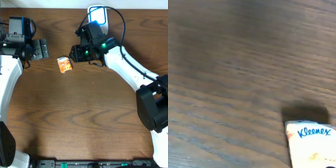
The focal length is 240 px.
Does the pack at <313, 156> or point <318, 89> sit farther from the camera?
(1) the pack at <313, 156>
(2) point <318, 89>
Answer: 2
How far is the pack at <313, 156> away from point <271, 54>?
(1) 4 cm
(2) 12 cm
(3) 7 cm
Answer: 2
What's the depth of point <271, 54> in this frame?
(1) 28 cm
(2) 15 cm
Answer: 1
Please report the distance between the lens and point <256, 120>.
(1) 18 cm
(2) 27 cm
(3) 13 cm
(4) 9 cm
Answer: 2
How far into the scene is point <230, 167>, counting from the camera?
(1) 87 cm
(2) 25 cm
(3) 162 cm
(4) 47 cm
Answer: 2
